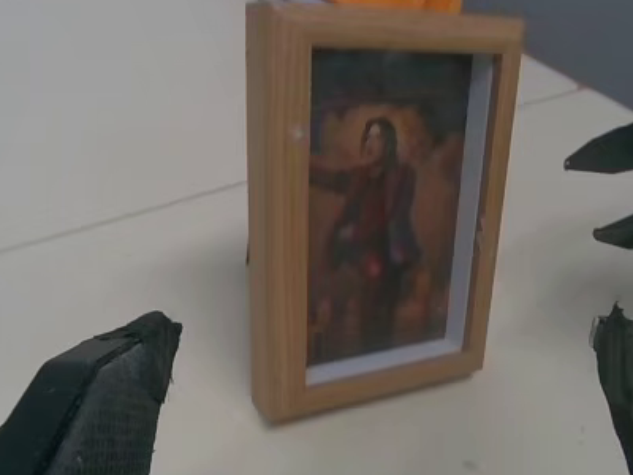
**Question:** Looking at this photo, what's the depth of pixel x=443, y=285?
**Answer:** Around 28.3 cm.

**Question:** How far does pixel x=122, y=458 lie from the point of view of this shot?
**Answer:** Around 7.9 cm.

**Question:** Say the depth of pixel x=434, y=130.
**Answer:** Around 25.6 cm.

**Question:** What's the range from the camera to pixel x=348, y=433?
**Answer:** Around 24.9 cm.

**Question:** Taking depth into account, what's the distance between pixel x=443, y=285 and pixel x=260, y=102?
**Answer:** Around 12.1 cm.

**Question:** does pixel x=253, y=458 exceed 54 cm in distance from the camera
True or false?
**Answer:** False.

